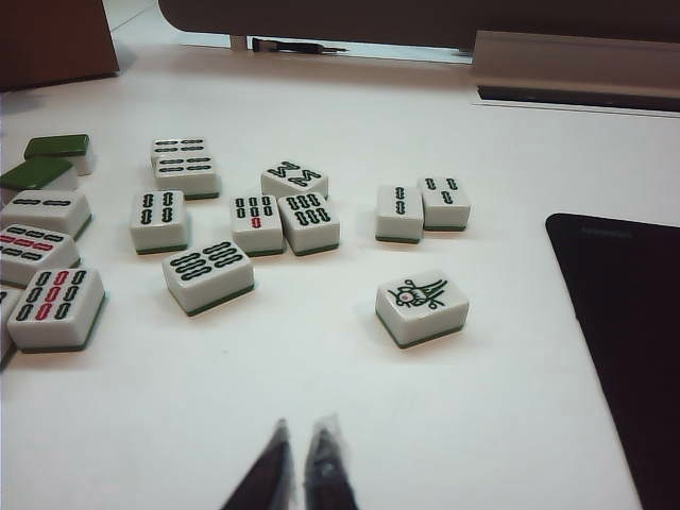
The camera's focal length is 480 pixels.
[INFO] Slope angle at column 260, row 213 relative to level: 0 degrees
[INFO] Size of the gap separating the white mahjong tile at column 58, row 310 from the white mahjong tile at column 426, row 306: 156 millimeters
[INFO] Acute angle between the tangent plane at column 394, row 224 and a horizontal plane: 84 degrees
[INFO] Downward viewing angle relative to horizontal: 38 degrees
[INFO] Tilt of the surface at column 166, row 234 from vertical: 5 degrees
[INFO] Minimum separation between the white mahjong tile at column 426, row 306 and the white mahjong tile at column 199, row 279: 77 millimeters
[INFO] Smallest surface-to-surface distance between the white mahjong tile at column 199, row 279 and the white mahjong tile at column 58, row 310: 34 millimeters
